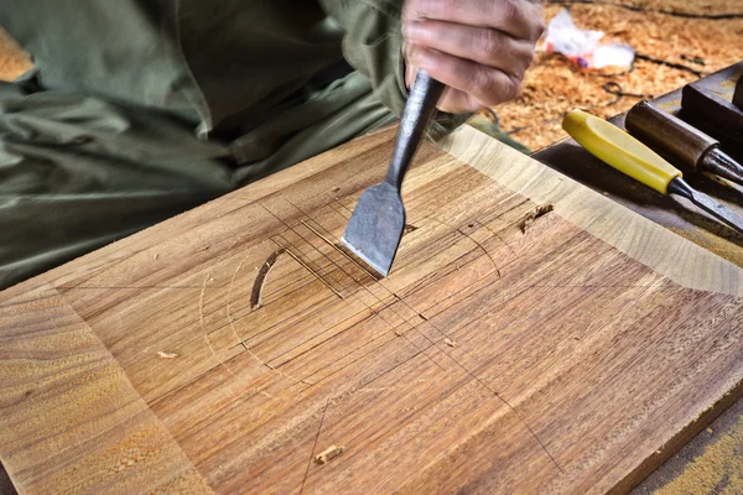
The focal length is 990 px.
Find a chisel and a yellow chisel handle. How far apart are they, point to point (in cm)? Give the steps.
Chisel: at (385, 197), depth ≈ 76.5 cm
Yellow chisel handle: at (619, 150), depth ≈ 92.2 cm
Offset across the image ≈ 22.7 cm
Depth offset = 92.2 - 76.5 = 15.7 cm
Distance = √(offset across the image² + depth offset²) = √(22.7² + 15.7²) = 27.6 cm
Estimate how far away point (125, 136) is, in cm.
95.2
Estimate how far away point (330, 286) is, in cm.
78.6
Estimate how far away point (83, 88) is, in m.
0.997
